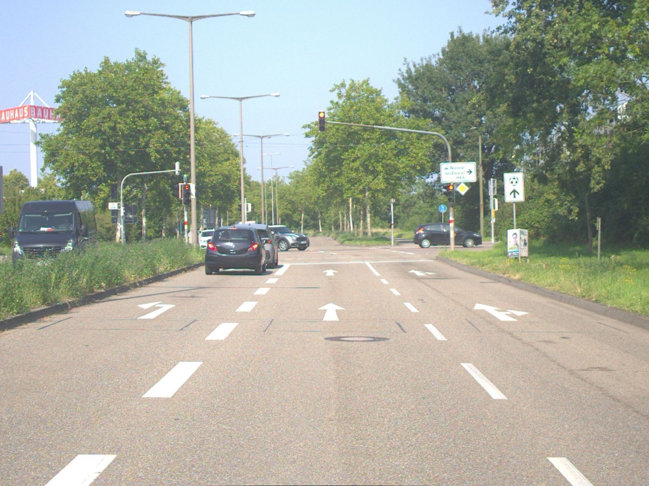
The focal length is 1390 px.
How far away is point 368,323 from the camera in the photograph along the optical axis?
830 inches

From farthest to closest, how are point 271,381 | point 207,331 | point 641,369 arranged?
1. point 207,331
2. point 641,369
3. point 271,381

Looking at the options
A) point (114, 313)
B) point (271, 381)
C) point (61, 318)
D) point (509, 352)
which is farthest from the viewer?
point (114, 313)

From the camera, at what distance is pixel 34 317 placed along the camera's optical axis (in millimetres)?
20421

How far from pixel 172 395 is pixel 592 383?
3.98m

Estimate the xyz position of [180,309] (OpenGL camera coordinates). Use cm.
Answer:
(-253, -115, -2435)

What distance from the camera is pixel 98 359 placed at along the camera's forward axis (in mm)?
15336

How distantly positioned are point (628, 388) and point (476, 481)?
5065mm

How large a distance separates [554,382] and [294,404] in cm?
312

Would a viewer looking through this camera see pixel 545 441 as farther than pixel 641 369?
No

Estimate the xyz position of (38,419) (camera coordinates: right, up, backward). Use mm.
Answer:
(-2204, -1352, -10694)

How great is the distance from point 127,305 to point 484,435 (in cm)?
1584

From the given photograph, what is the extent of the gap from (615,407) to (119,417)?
410cm

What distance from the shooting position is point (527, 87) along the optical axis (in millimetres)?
46038

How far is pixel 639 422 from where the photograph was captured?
10.8m

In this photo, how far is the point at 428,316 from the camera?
22.7m

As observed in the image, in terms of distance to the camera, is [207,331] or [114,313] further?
[114,313]

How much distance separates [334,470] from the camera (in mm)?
8577

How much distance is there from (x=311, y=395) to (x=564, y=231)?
149 ft

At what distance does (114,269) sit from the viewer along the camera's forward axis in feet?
93.6

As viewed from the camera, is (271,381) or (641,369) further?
(641,369)

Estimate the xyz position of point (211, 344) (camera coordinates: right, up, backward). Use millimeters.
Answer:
(-1415, -1268, -17424)

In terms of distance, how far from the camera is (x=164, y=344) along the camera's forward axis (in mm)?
17237
